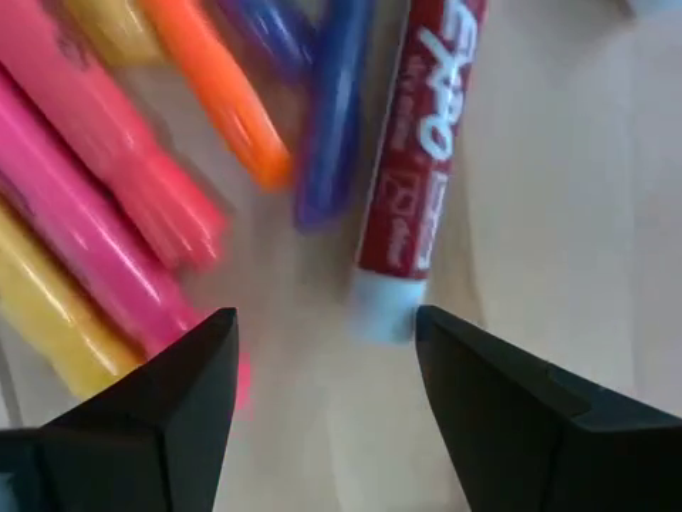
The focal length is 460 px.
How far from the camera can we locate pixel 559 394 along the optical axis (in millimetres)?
70

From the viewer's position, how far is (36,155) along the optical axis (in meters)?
0.093

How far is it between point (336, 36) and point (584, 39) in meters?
0.063

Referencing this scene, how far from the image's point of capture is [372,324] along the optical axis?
0.115 metres

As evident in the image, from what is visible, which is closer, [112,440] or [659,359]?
[112,440]

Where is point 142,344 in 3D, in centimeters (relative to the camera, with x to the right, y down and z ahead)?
(-4.8, 2.1, 10.7)

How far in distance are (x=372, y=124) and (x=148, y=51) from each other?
0.056 metres

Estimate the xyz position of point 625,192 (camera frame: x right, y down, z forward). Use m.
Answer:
(0.074, -0.017, 0.129)

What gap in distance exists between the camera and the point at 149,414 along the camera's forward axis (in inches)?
2.29

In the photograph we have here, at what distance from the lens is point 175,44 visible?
100 mm

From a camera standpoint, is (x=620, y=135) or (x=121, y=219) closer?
(x=121, y=219)

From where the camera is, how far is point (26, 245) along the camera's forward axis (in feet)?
0.318

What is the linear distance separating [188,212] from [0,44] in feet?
0.169

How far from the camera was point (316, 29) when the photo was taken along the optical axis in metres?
0.107

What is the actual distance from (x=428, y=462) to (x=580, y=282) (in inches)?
2.58

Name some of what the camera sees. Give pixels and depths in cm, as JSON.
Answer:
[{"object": "pink marker", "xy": [68, 135], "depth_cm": 9.4}, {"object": "blue marker", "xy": [330, 121], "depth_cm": 10.8}, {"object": "orange marker", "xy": [219, 86], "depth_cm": 10.2}]

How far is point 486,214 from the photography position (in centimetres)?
12.4
